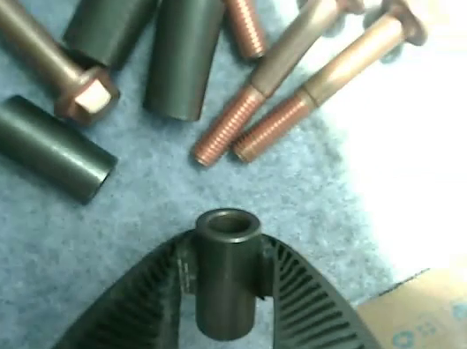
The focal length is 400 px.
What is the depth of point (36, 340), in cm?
14.1
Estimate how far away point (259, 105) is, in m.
0.126
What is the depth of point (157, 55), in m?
0.113
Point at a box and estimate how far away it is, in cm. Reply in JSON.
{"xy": [448, 310], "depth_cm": 13.5}
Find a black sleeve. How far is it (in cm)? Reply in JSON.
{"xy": [225, 271], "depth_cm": 11.1}
